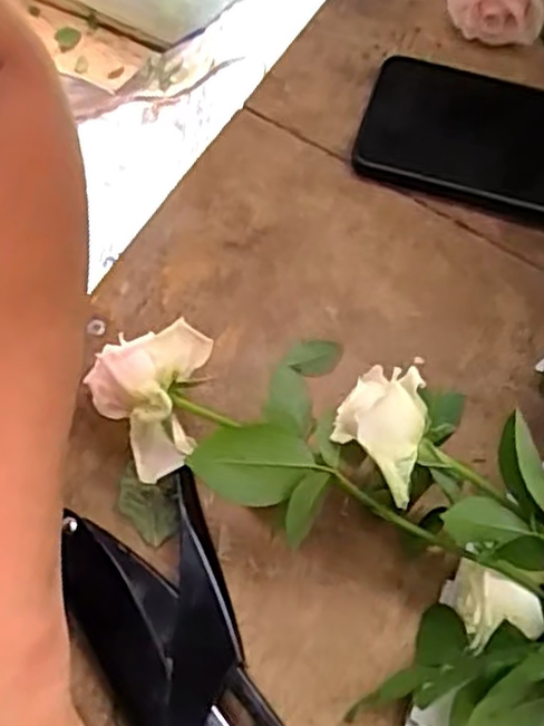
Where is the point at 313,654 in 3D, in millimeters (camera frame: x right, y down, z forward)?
(18, 122, 341)

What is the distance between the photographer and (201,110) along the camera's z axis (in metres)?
1.288

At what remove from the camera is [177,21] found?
1521 mm

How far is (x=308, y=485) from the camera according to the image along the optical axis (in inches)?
12.17

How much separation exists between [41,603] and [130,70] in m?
1.388

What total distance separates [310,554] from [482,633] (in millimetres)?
82

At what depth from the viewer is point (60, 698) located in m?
0.225

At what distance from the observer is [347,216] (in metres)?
0.418

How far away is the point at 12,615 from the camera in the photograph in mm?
218

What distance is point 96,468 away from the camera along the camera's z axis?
37.4 centimetres

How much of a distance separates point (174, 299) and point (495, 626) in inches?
8.23

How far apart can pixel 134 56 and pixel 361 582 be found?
4.451ft

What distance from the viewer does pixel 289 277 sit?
0.407 m

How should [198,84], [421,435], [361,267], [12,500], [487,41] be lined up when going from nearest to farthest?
[12,500] → [421,435] → [361,267] → [487,41] → [198,84]

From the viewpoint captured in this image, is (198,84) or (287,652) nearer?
(287,652)

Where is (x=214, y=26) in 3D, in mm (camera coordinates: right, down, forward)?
(-93, -552, 1375)

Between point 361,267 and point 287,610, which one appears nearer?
point 287,610

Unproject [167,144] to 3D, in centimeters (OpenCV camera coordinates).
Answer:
(-16.8, -35.4, 135.5)

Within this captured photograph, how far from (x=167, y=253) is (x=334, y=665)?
0.685 feet

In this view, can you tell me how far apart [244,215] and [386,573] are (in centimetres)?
18.9

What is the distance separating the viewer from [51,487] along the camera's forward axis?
241 millimetres

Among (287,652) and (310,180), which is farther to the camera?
(310,180)

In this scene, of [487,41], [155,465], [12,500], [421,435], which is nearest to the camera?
[12,500]
